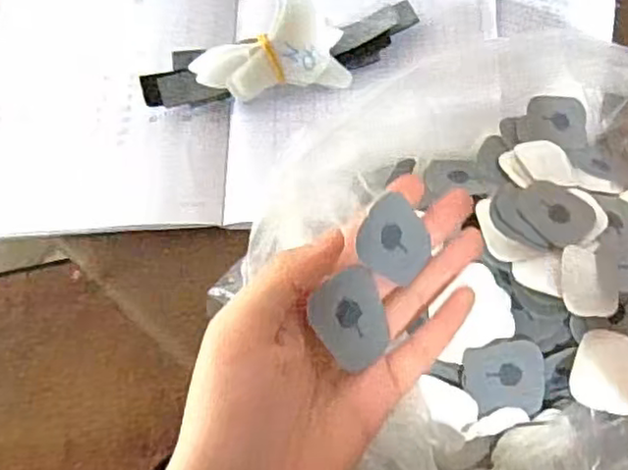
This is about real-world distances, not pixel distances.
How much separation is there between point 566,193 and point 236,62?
8.16 inches

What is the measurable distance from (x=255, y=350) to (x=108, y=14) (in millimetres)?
299

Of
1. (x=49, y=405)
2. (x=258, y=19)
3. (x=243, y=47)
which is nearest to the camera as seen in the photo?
(x=243, y=47)

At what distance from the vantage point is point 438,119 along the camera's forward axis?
1.301 feet

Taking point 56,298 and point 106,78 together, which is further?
point 56,298

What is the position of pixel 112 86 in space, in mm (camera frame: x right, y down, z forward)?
(-127, -95, 424)

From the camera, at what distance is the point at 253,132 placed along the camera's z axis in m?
0.413

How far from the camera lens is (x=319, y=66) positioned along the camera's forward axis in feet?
1.332

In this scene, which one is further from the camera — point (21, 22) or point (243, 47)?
point (21, 22)

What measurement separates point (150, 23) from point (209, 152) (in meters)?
0.104

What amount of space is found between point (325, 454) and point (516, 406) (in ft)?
0.383

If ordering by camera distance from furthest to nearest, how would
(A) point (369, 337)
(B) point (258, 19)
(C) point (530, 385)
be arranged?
(B) point (258, 19) > (C) point (530, 385) > (A) point (369, 337)

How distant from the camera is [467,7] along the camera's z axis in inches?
16.75

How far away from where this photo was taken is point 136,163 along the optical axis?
16.16 inches

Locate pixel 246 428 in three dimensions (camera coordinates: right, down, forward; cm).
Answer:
(-2.2, 6.6, 24.0)

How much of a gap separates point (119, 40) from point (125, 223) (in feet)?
0.415

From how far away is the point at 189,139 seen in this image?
1.339 feet

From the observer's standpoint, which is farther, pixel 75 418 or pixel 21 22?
pixel 75 418

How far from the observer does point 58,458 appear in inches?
23.83

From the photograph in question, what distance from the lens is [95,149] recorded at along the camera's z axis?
416mm

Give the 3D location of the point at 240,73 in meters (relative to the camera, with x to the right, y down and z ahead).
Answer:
(-0.044, -0.098, 0.394)

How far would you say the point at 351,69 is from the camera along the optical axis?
1.365 feet

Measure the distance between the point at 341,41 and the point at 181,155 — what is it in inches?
4.82
